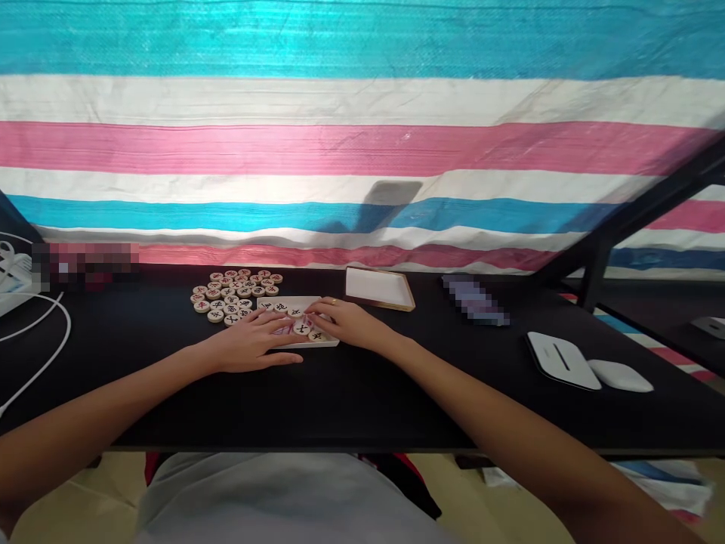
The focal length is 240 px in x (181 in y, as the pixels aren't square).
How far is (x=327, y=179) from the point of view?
1.149ft

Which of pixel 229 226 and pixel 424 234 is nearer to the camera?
pixel 229 226

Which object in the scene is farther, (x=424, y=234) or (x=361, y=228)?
(x=424, y=234)

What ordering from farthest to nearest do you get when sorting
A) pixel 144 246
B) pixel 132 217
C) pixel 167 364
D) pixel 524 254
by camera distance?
pixel 524 254 → pixel 144 246 → pixel 132 217 → pixel 167 364

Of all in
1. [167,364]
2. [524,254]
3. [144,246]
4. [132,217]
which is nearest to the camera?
[167,364]

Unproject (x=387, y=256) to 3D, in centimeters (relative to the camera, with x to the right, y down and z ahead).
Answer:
(4.7, -4.5, 57.3)

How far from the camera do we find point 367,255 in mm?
576

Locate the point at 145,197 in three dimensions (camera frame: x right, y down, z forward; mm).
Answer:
(-315, -153, 276)

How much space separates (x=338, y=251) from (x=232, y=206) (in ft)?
0.81

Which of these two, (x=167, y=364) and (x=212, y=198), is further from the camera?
(x=212, y=198)

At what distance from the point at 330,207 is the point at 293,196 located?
0.07 metres

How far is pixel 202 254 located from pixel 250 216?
172 mm

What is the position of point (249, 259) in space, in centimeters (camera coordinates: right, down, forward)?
(-23.8, -3.9, 48.3)

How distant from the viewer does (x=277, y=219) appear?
0.40m

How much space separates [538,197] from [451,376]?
414 millimetres

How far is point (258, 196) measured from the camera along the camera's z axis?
1.104 feet

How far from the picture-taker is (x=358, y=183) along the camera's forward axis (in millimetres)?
369

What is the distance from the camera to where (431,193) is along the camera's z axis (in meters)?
0.46

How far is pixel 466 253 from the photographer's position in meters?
0.63

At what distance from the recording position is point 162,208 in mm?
314

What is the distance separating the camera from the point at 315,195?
36.4 centimetres

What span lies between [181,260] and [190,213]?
182mm

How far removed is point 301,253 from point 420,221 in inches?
8.97
